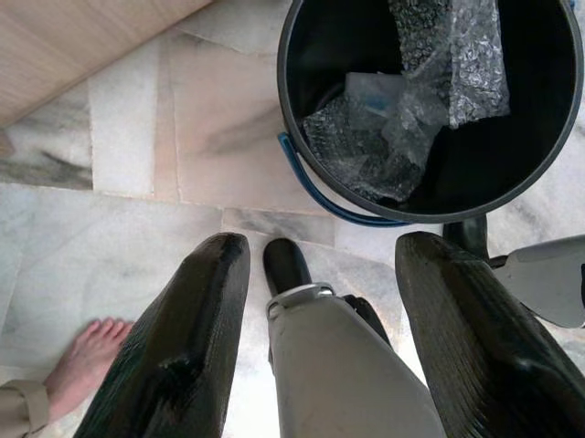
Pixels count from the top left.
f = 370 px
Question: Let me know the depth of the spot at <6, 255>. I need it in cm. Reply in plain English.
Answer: The spot at <6, 255> has a depth from the camera of 63.9 cm.

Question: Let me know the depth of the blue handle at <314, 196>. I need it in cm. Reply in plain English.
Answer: The blue handle at <314, 196> has a depth from the camera of 40.6 cm.

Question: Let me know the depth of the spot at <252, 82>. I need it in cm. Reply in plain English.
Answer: The spot at <252, 82> has a depth from the camera of 64.6 cm.

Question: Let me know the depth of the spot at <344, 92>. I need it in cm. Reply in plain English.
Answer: The spot at <344, 92> has a depth from the camera of 60.2 cm.

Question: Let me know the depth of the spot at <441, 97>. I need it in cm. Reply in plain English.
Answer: The spot at <441, 97> has a depth from the camera of 45.1 cm.

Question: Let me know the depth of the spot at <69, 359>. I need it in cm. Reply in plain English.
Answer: The spot at <69, 359> has a depth from the camera of 63.0 cm.

